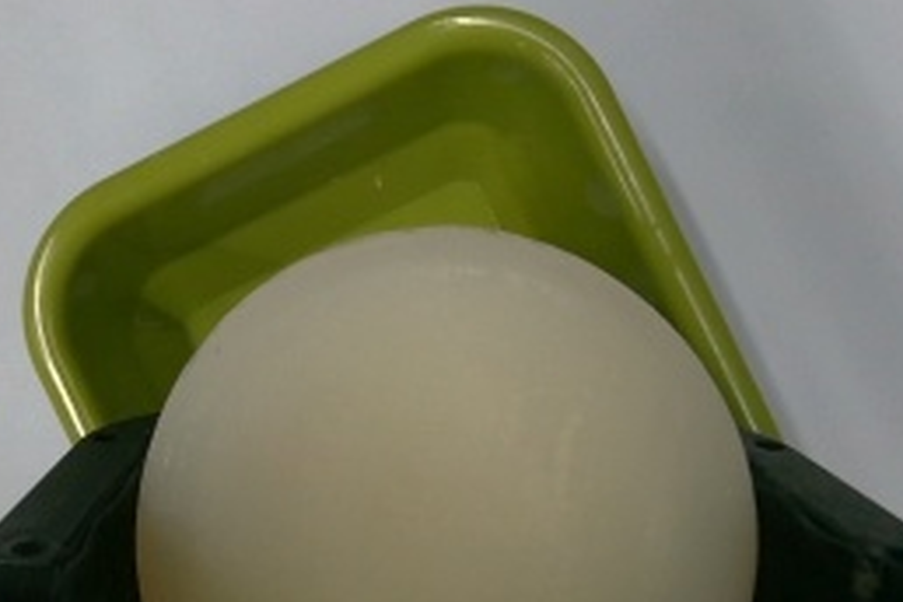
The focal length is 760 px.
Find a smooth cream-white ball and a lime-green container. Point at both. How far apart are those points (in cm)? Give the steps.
Smooth cream-white ball: at (449, 523), depth ≈ 6.8 cm
Lime-green container: at (460, 127), depth ≈ 12.4 cm
Difference across the image ≈ 5.7 cm
Depth difference = 12.4 - 6.8 = 5.6 cm
Total distance = √(difference across the image² + depth difference²) = √(5.7² + 5.6²) = 8.0 cm
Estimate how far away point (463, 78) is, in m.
0.11
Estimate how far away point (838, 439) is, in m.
0.14
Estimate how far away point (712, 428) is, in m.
0.07
